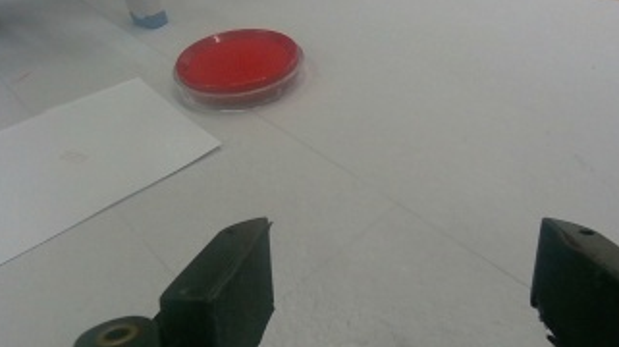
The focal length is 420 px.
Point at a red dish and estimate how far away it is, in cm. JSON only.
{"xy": [238, 68], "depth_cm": 25.1}
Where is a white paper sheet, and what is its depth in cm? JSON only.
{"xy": [58, 166], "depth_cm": 21.3}
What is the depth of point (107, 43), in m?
0.31
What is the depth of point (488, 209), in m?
0.19
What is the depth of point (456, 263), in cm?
16.8
